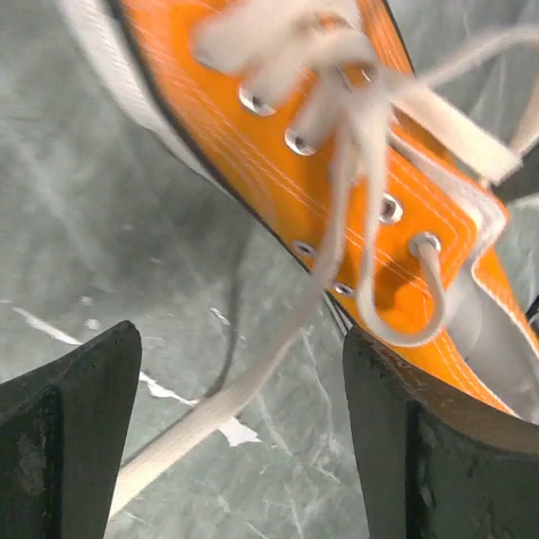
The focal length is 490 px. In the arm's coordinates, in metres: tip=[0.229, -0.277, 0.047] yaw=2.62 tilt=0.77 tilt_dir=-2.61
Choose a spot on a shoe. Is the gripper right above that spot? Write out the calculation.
Shoe: at (274, 87)
Going straight down, the gripper lands at: (197, 298)
Offset right in the picture ≈ 0.006 m
Offset up in the picture ≈ 0.070 m
Picture right, in the arm's axes = (cos(yaw), sin(yaw)) = (cos(2.62), sin(2.62)) = (-0.867, 0.498)
Picture up, in the arm's axes = (-sin(yaw), cos(yaw)) = (-0.498, -0.867)
Move = offset right × picture right + offset up × picture up = 0.006 × (-0.867, 0.498) + 0.070 × (-0.498, -0.867) = (-0.040, -0.058) m
New position = tip + move = (0.229, -0.277) + (-0.040, -0.058) = (0.189, -0.335) m
Length of the move = √((-0.040)² + (-0.058)²) = 0.070 m
Lined up (within 0.02 m)? 0.070 ≥ 0.02, so no
